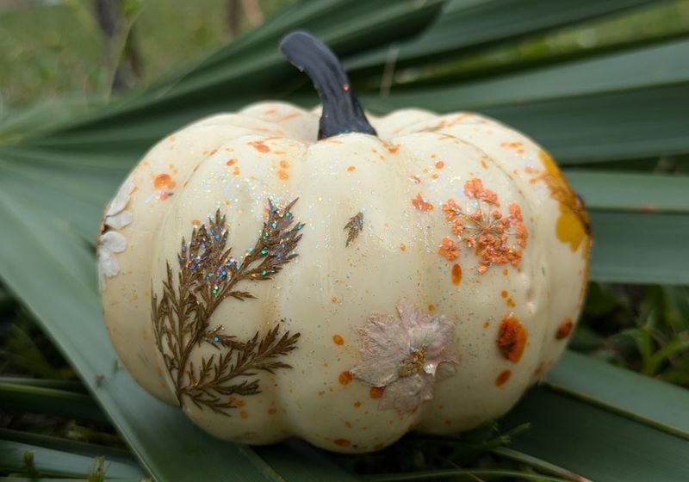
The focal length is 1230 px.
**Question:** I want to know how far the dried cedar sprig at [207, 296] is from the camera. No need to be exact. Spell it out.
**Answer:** Twenty-seven centimetres

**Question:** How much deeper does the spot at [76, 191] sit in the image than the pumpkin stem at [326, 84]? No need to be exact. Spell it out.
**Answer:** Ten centimetres

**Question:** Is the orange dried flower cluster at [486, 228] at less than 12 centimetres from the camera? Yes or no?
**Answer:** No

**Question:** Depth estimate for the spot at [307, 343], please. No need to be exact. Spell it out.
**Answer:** Twenty-seven centimetres

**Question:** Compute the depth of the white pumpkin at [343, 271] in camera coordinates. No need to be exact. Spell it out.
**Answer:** Twenty-seven centimetres

